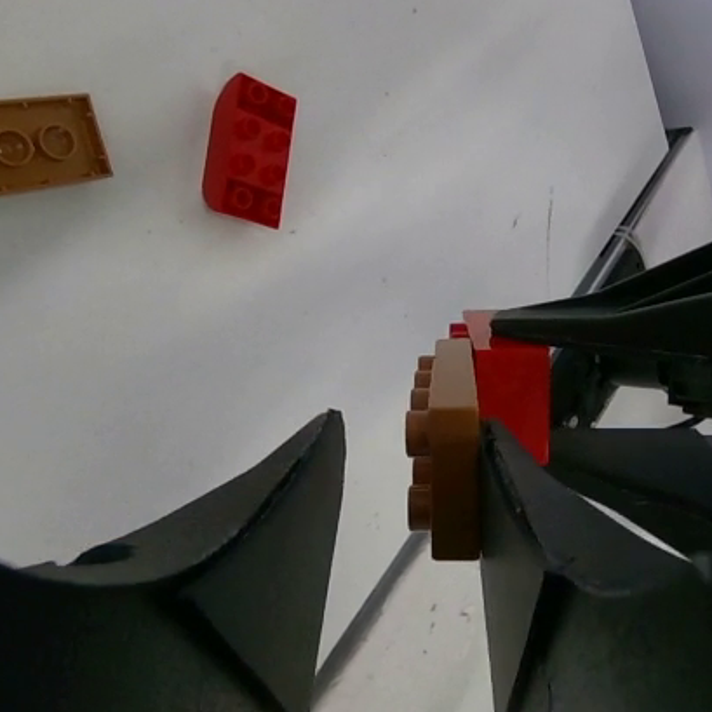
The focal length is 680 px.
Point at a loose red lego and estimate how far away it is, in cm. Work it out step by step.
Position in the image: (253, 148)
Opposite edges: (239, 218), (258, 80)
Span in the image = √((258 − 239)² + (218 − 80)²) = 139 px
Real span ≈ 6.2 cm
Depth = focal length × real span / span in the image = 680 × 6.2 / 139 = 30.3 cm
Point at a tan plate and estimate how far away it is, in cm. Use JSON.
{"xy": [2, 145], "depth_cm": 24.2}
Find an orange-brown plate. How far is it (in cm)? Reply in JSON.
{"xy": [451, 444], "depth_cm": 12.6}
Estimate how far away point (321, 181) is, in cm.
35.7
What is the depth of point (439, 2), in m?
0.418
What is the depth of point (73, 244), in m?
0.268
